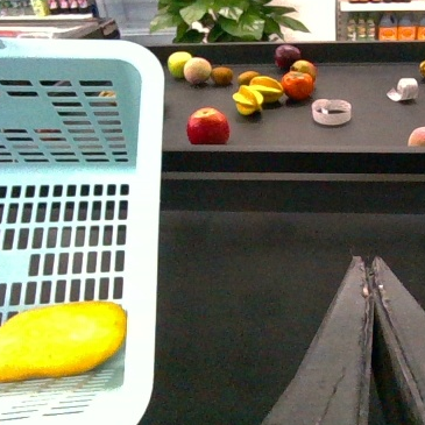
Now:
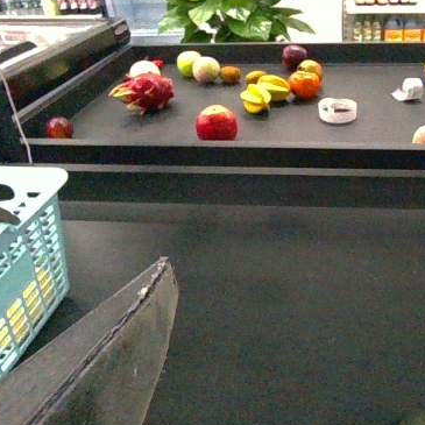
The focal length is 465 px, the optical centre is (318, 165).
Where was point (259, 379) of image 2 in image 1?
[252, 396]
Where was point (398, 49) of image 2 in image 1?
[393, 48]
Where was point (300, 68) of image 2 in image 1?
[293, 68]
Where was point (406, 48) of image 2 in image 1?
[401, 47]
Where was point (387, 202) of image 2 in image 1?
[382, 207]
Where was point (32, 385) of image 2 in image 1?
on the gripper
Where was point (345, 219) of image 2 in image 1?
[340, 225]
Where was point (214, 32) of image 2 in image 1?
[207, 31]
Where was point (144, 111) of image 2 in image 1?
hidden
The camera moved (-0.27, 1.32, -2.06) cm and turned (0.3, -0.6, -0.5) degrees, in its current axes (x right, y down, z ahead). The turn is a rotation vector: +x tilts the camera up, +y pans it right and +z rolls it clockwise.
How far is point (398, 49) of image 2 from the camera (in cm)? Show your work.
In image 1: (393, 48)
Lens distortion: small
With the camera's turn undone = (393, 48) rotated by (-0.3, 0.6, 0.5) degrees = (399, 51)
Shift in y = 51 − 49 = 2 px, too small to triangulate
Depth by eye ≈ 149.1 cm
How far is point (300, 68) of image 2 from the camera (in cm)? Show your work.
In image 1: (293, 68)
Lens distortion: small
With the camera's turn undone = (293, 68) rotated by (-0.3, 0.6, 0.5) degrees = (299, 70)
Shift in y = 70 − 68 = 2 px, too small to triangulate
Depth by eye ≈ 131.2 cm
